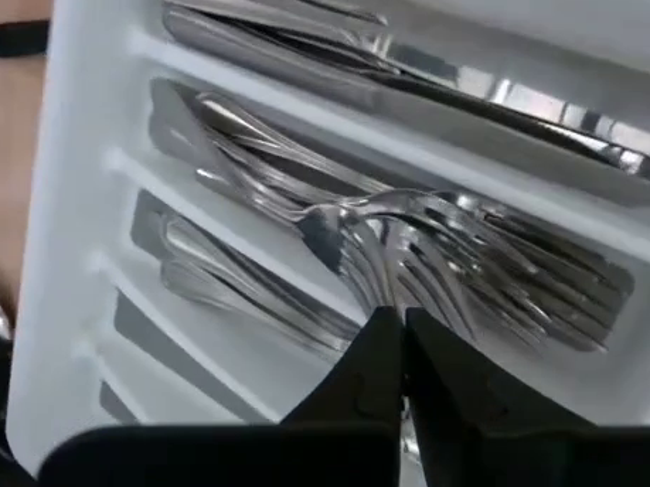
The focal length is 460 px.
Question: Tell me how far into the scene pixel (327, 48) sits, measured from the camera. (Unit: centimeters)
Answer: 17.7 centimeters

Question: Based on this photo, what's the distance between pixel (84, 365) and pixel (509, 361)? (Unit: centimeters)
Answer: 25.1 centimeters

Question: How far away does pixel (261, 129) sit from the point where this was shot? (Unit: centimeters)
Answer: 20.1 centimeters

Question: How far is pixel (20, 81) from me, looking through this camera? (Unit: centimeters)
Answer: 29.5 centimeters

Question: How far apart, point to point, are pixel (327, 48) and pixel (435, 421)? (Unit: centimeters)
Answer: 14.9 centimeters

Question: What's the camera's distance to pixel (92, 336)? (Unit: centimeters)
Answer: 27.9 centimeters

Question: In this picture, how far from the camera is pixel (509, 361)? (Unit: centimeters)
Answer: 16.2 centimeters

